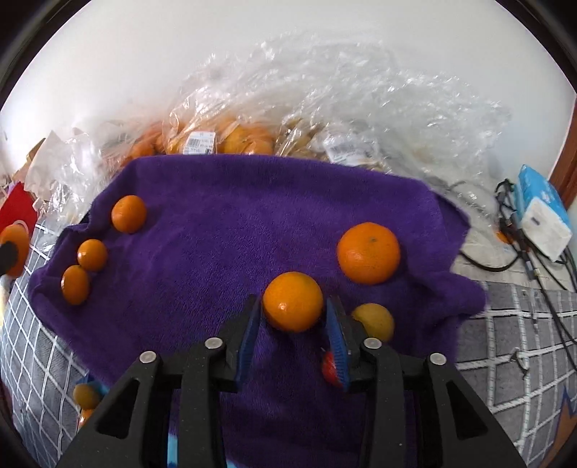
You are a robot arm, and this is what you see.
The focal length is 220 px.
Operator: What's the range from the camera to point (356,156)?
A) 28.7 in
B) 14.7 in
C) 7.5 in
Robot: C
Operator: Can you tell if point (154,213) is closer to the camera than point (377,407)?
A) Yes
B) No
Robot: B
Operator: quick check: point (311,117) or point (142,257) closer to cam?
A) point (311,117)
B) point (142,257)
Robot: B
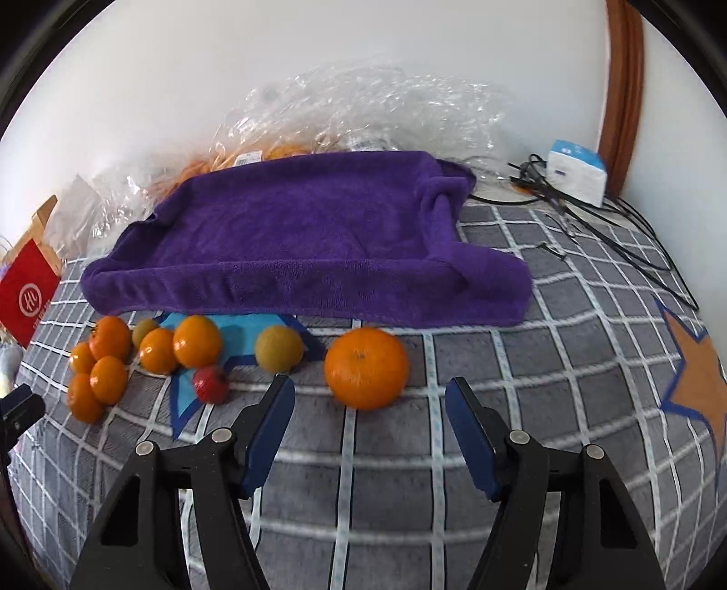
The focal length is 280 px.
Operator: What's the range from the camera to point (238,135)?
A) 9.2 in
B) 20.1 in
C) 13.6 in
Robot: C
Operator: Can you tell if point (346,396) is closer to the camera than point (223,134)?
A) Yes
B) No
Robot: A
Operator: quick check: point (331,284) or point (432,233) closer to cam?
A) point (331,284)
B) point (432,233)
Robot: A
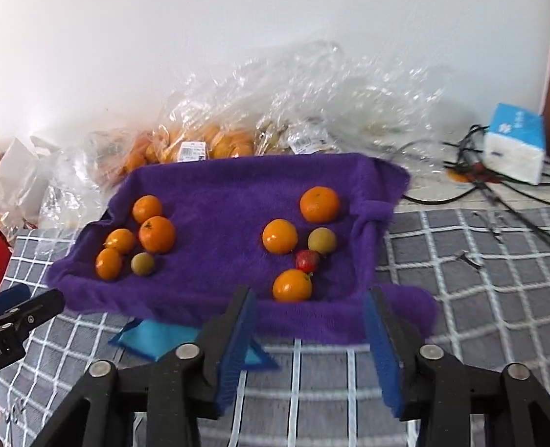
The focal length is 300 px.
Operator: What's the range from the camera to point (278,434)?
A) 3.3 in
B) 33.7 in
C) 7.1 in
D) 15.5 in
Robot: C
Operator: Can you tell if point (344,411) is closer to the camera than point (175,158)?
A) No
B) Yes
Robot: B
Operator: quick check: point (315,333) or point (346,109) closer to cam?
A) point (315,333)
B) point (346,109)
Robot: A
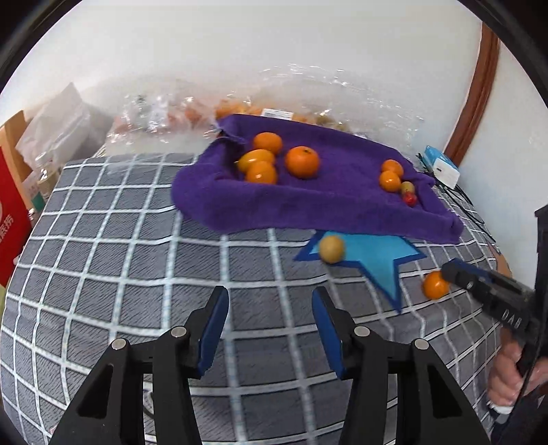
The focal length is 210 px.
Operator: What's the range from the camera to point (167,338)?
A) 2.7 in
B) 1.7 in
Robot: A
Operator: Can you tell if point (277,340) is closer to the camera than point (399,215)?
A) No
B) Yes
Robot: B
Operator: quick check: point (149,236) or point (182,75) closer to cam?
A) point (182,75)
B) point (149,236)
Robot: B
